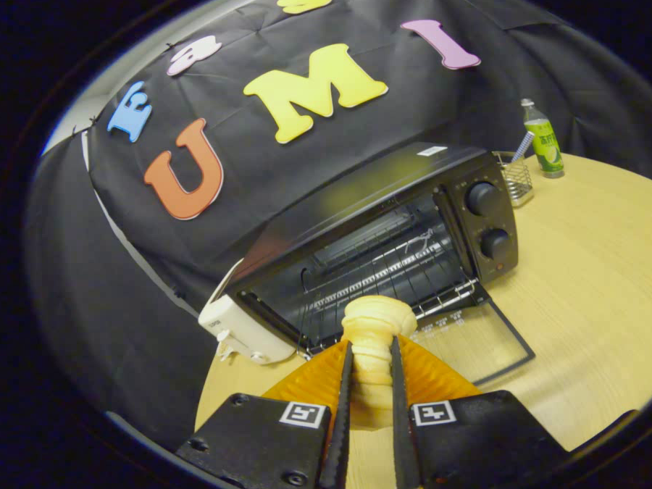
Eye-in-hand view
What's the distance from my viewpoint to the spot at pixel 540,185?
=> Roughly 329mm.
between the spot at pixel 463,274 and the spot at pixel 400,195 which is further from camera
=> The spot at pixel 463,274.
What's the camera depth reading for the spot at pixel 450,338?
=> Roughly 220mm.
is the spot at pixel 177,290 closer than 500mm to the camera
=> No.
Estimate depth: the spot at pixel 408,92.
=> Roughly 486mm.
